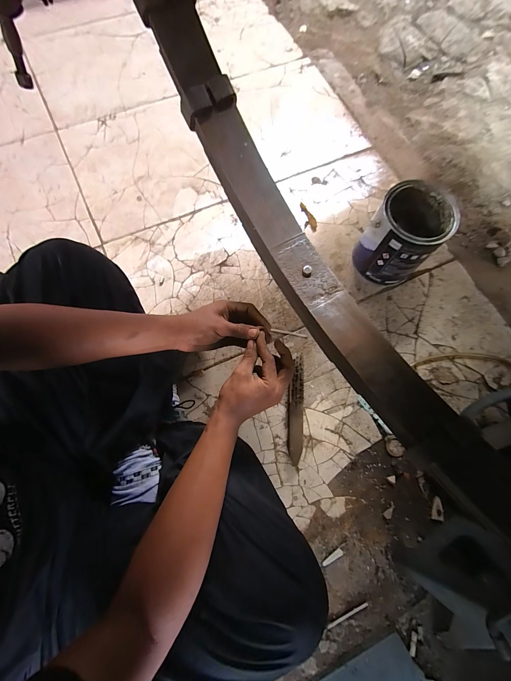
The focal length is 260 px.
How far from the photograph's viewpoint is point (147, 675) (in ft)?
0.68

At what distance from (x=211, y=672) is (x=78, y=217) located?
86.9 cm

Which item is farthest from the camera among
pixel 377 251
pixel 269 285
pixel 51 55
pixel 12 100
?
pixel 51 55

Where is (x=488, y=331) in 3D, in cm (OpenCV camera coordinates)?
(52.0, -1.3, 60.3)

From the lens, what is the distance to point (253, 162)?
39.7 centimetres

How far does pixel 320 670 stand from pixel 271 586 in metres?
0.30

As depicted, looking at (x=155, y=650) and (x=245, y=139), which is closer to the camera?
(x=155, y=650)

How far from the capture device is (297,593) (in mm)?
280

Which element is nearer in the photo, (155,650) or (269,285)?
(155,650)

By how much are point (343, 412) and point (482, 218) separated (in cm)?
61.0

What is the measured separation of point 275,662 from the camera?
0.25m

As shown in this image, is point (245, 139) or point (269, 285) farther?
point (269, 285)

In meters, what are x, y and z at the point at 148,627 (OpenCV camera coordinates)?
(-0.103, 0.278, 0.223)

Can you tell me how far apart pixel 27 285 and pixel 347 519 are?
0.68 metres

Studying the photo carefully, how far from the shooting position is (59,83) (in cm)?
76.2

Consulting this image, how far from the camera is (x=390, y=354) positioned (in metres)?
0.34

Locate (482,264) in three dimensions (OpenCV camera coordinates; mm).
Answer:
(542, -172, 662)

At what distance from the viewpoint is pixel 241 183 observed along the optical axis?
1.280 ft

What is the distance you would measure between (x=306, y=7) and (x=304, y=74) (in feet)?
0.82

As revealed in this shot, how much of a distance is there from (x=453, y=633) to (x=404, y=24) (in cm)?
154.9

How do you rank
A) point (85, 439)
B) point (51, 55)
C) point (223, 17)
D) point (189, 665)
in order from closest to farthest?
1. point (189, 665)
2. point (85, 439)
3. point (51, 55)
4. point (223, 17)

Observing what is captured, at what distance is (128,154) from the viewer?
2.406 feet

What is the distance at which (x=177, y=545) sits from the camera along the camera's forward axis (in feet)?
0.93
